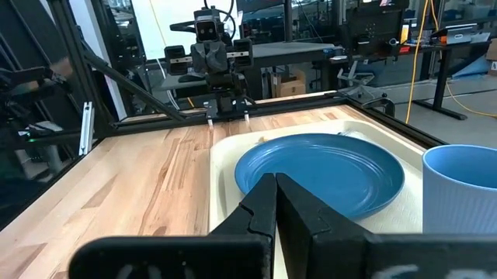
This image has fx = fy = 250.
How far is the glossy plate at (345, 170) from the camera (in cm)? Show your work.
Physical span ≈ 24.9 cm
Edge pixels: (246, 152), (400, 189)
Span in pixels = √((400 − 246)² + (189 − 152)²) = 158 px
Depth = focal length × physical span / span in pixels = 250 × 24.9 / 158 = 39.4 cm
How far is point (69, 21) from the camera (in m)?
0.615
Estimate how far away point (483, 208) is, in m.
0.196
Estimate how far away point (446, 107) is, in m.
3.120
